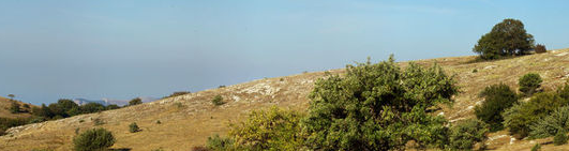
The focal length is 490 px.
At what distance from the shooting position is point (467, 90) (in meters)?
60.4

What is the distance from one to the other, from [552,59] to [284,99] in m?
40.7

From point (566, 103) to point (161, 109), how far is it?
58.3 m

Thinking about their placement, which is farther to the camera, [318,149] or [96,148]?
[96,148]

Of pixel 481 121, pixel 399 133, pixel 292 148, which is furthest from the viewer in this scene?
pixel 481 121

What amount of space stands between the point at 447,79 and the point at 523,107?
24.3 meters

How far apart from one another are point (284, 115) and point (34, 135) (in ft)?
146

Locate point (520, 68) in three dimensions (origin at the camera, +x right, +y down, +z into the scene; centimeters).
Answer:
(3326, -105, 6774)

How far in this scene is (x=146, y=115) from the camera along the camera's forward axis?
75454 mm

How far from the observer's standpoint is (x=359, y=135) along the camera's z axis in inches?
709

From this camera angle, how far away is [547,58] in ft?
242

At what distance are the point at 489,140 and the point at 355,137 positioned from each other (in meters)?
25.2

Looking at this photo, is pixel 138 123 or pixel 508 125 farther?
pixel 138 123

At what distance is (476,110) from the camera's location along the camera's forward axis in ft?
150

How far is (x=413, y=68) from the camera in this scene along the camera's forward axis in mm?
19224

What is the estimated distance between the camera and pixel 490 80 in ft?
207

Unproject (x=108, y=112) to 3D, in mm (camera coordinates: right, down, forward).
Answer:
(-28551, 6160, 80660)

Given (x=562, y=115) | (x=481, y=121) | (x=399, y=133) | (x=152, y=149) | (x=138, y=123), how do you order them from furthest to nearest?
(x=138, y=123), (x=152, y=149), (x=481, y=121), (x=562, y=115), (x=399, y=133)

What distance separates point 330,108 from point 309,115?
45.0 inches

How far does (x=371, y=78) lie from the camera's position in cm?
1865

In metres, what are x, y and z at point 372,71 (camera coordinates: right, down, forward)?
(3.43, -0.16, 18.83)

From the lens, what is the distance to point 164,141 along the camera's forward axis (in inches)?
2112
